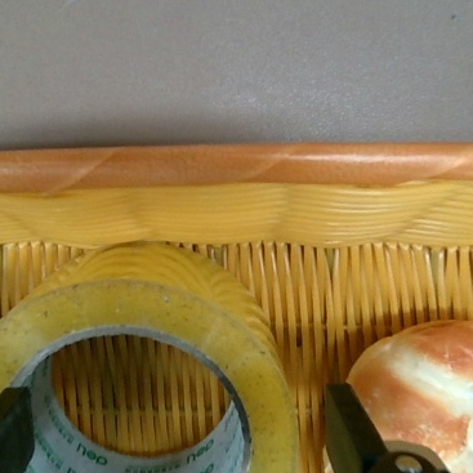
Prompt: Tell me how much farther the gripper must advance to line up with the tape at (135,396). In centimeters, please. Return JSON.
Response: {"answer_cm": 4.0}

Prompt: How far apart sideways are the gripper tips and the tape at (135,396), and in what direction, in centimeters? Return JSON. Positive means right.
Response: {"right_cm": -2.1}

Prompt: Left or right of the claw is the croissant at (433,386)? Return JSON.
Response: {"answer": "right"}

